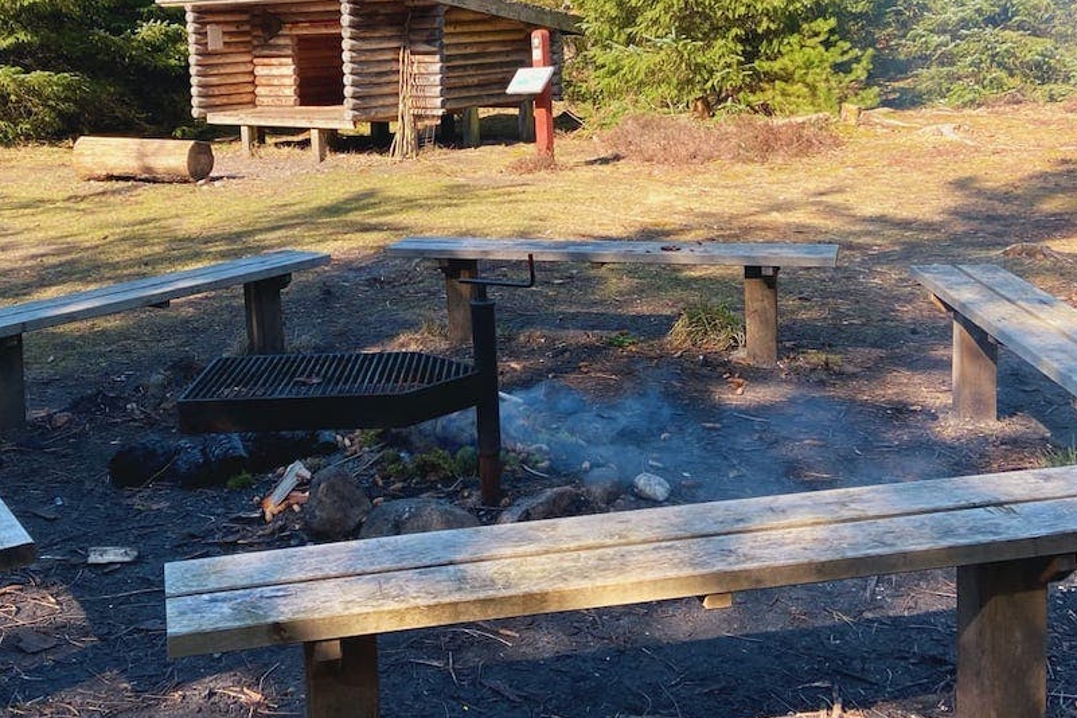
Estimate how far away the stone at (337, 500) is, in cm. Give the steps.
Endpoints: (336, 467), (336, 541)
Real size ≈ 25.2 cm
Apparent size = 541 - 467 = 74 px
Focal length ≈ 1170 px
Distance from the camera = focal length · real size / apparent size = 1170 · 25.2 / 74 = 398.4 cm
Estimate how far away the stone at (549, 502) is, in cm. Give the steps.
Endpoints: (499, 513), (591, 498)
Real size ≈ 31.1 cm
Apparent size = √((591 - 499)² + (513 - 498)²) = 93 px
Distance from the camera = focal length · real size / apparent size = 1170 · 31.1 / 93 = 391.3 cm
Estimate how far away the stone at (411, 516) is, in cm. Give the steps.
Endpoints: (357, 533), (480, 522)
Real size ≈ 40.0 cm
Apparent size = √((480 - 357)² + (533 - 522)²) = 123 px
Distance from the camera = focal length · real size / apparent size = 1170 · 40.0 / 123 = 380.5 cm
